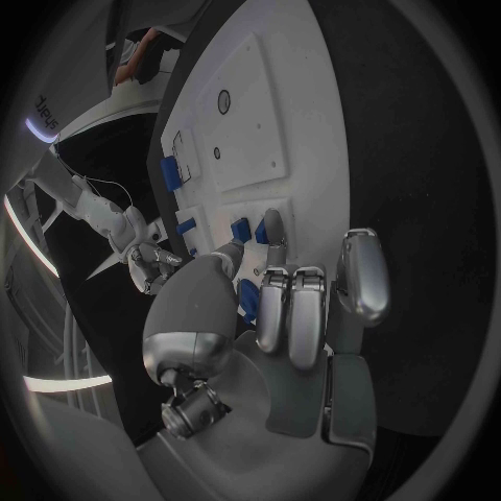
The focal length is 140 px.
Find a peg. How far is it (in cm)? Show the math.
Position in the image: (237, 231)
Opposite edges: (232, 233), (250, 229)
Size in the image = √((250 − 232)² + (233 − 229)²) = 18 px
True size ≈ 2.1 cm
Distance = focal length × true size / size in the image = 140 × 2.1 / 18 = 16.3 cm
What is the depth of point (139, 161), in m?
1.10
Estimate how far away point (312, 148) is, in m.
0.09
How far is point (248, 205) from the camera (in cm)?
14.8
